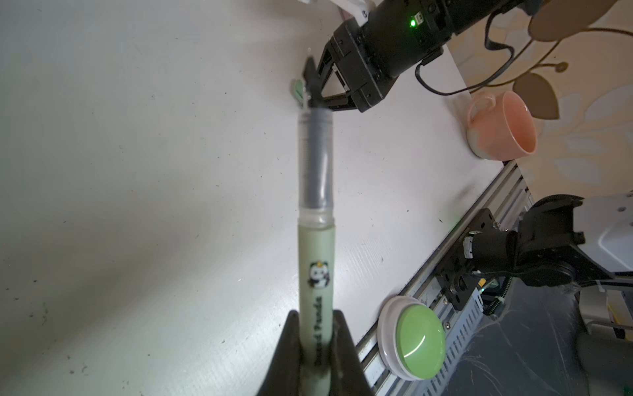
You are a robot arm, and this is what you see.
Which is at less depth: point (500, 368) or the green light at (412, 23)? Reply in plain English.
The green light at (412, 23).
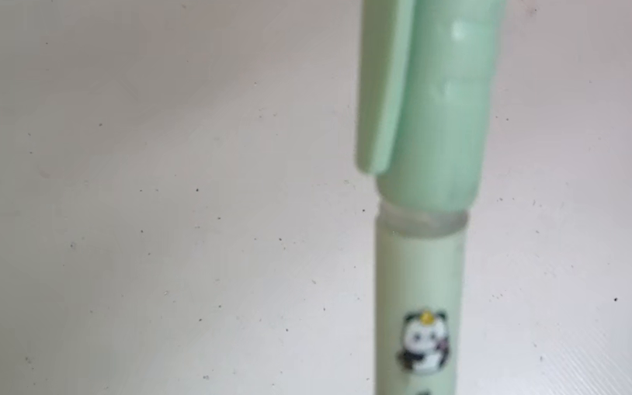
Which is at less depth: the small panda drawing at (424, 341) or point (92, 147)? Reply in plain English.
The small panda drawing at (424, 341).
